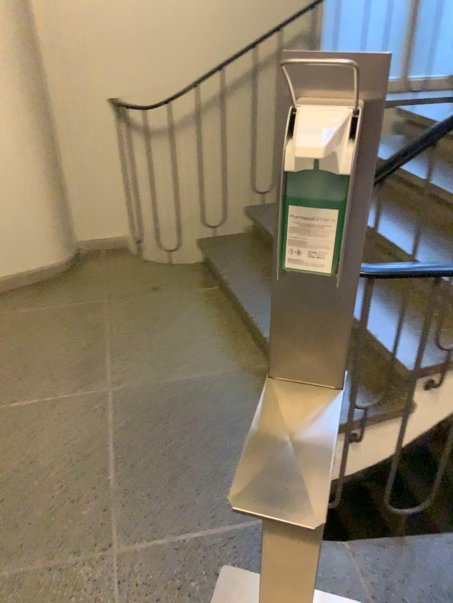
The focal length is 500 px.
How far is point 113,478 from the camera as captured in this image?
5.58 feet

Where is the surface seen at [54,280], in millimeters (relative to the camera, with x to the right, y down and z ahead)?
(-997, -85, 2916)

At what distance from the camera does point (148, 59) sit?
2.77 m

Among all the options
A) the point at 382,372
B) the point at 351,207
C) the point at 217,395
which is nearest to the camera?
the point at 351,207

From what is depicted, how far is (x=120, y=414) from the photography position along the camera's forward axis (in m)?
1.97

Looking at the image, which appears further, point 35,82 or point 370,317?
point 35,82

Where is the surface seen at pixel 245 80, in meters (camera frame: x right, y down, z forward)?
(0.12, -1.26, 2.94)

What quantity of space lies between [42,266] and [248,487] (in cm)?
250

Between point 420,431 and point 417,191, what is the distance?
4.21ft

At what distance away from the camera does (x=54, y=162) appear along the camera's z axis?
111 inches

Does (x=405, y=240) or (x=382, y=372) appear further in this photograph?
(x=405, y=240)

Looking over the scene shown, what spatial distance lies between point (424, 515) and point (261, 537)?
642mm

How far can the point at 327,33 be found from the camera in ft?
10.3

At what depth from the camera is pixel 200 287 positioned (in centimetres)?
281

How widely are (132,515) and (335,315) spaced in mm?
1131

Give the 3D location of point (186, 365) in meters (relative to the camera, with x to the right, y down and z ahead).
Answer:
(-0.17, 0.31, 2.23)

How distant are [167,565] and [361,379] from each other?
3.08 ft

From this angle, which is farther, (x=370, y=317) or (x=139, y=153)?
(x=139, y=153)

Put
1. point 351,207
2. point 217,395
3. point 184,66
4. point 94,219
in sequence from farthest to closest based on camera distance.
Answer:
point 94,219 > point 184,66 > point 217,395 > point 351,207

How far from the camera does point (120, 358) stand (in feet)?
7.47

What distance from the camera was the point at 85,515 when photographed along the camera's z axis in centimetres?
158

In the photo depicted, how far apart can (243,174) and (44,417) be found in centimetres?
193

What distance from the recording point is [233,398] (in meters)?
2.05
